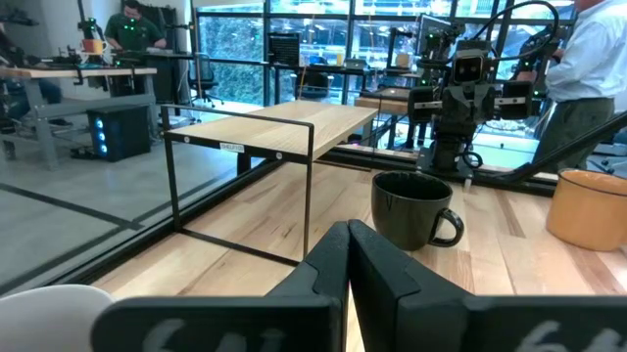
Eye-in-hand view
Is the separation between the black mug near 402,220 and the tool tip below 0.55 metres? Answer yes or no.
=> yes
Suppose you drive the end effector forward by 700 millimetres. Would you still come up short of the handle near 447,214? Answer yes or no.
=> no
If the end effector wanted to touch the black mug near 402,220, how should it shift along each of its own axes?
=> right: 0.101 metres, down: 0.138 metres, forward: 0.278 metres
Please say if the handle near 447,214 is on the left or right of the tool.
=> right
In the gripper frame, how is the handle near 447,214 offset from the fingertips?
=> right: 0.161 metres, down: 0.131 metres, forward: 0.280 metres
